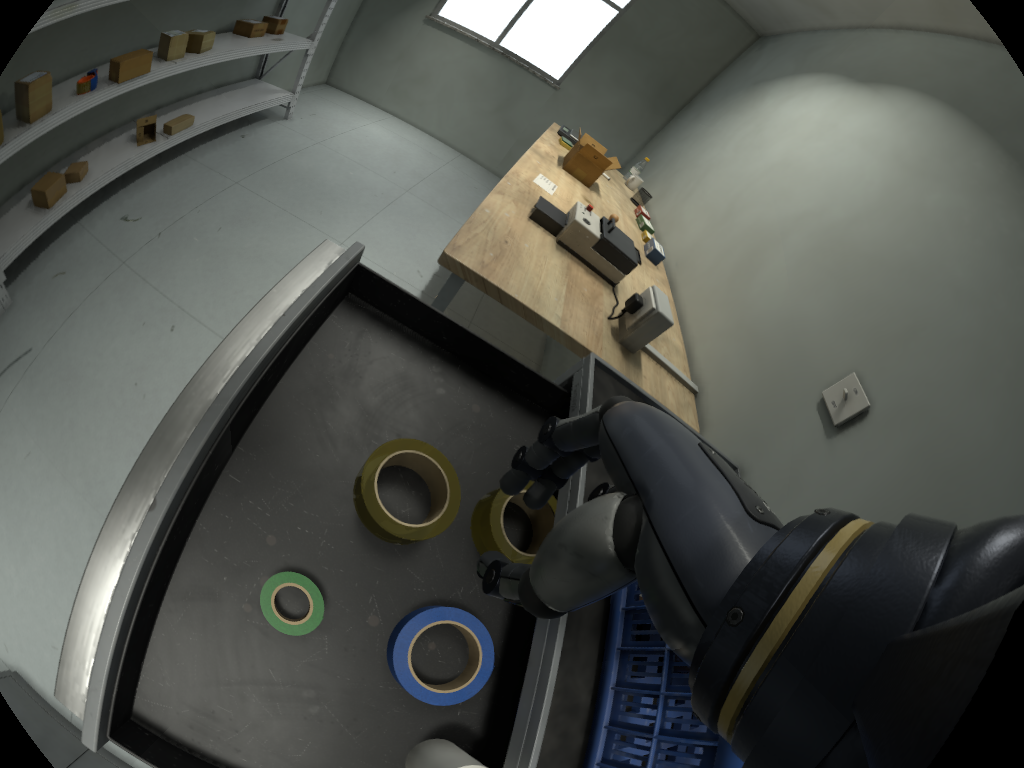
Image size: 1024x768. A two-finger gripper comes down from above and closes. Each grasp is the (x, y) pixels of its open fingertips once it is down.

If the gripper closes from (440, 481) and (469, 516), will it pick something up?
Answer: No

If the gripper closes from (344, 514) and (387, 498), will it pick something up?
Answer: Yes

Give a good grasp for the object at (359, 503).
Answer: [[369, 446], [389, 475]]

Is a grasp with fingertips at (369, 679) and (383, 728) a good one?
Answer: No

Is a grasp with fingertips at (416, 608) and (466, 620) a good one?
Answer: No

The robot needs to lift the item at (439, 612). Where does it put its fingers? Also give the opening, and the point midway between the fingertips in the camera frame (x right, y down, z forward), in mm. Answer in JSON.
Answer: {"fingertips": [[415, 705], [429, 673]], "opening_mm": 41, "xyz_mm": [-92, 313, 268]}

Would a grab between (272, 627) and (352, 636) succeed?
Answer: No

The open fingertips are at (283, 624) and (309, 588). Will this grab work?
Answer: No

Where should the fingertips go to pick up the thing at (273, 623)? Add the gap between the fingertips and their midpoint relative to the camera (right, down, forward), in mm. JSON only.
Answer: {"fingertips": [[251, 596], [332, 606]], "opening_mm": 81, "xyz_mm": [-207, 206, 252]}

